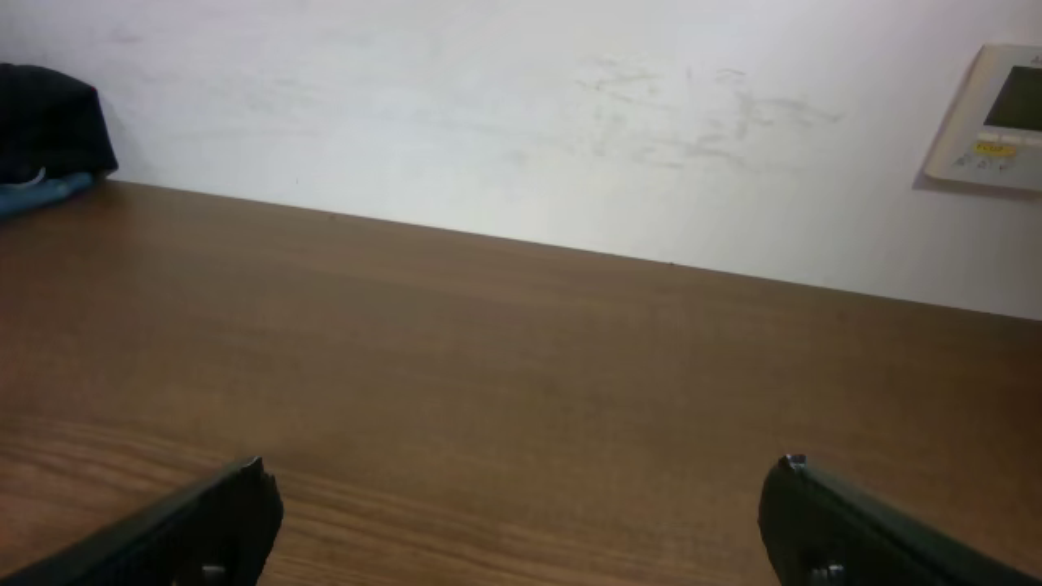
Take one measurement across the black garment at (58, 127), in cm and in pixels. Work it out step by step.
Physical size: about 11.6 cm
Opposite edges: (58, 74), (58, 176)
Size in pixels = 176 - 74 = 102 px
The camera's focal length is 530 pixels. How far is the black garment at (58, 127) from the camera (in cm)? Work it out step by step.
Distance = focal length * physical size / size in pixels = 530 * 11.6 / 102 = 60.3 cm
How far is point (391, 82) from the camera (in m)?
0.567
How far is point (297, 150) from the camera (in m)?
0.617
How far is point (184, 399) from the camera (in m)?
0.348
